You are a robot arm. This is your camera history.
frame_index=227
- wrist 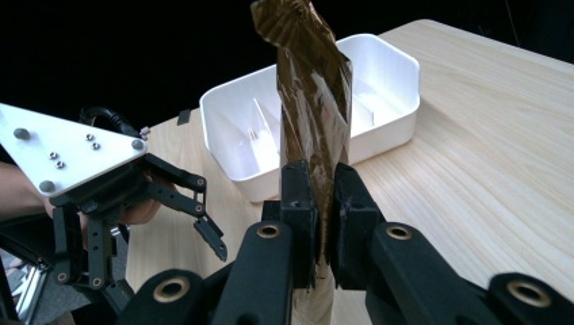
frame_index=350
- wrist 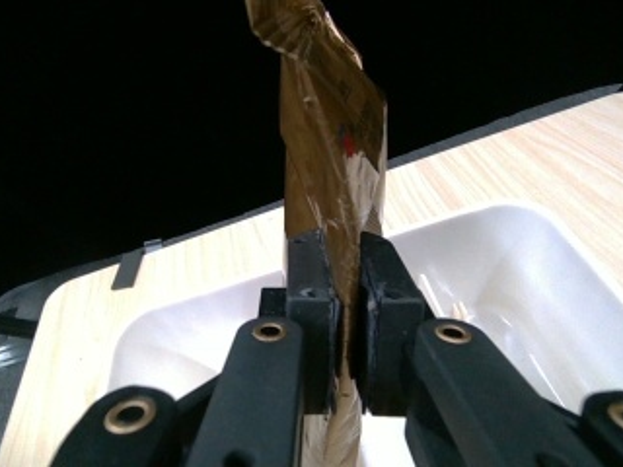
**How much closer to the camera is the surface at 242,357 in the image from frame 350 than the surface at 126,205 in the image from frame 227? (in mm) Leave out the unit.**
168

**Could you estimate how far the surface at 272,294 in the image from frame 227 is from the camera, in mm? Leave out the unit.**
52

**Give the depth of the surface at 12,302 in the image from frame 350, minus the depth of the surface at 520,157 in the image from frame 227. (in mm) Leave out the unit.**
1089

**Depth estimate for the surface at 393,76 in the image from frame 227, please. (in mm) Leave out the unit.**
354

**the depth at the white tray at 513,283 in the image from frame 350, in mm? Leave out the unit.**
253

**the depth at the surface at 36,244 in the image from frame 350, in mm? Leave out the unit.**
1109

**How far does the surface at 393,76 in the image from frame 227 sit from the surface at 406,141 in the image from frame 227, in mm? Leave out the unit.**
81

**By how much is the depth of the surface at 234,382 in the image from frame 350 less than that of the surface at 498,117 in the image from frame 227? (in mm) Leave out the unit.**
283

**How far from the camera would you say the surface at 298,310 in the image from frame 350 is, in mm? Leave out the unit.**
79

